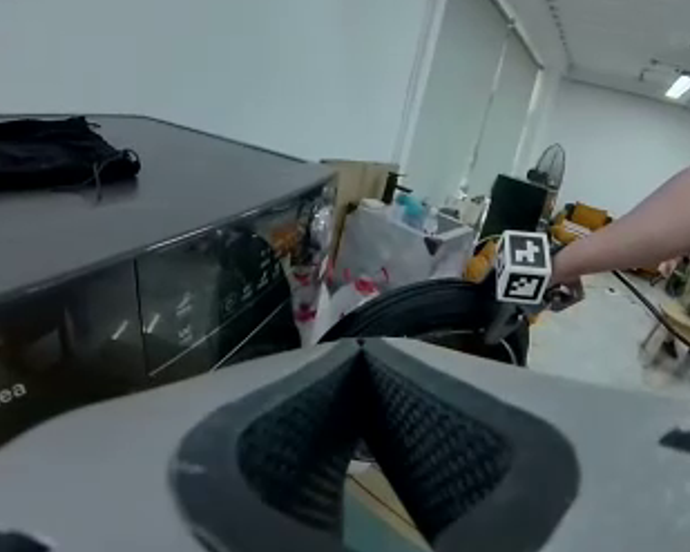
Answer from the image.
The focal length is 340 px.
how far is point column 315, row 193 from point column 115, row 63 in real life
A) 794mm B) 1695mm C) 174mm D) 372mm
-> A
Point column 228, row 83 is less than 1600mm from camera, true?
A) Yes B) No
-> A
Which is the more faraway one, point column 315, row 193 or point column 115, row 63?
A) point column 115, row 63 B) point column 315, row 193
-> A
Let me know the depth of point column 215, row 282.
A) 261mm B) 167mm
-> A
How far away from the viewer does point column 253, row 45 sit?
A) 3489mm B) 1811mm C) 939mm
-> C
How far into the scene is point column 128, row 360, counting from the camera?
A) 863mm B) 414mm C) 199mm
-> C
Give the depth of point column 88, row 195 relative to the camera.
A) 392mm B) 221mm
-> B
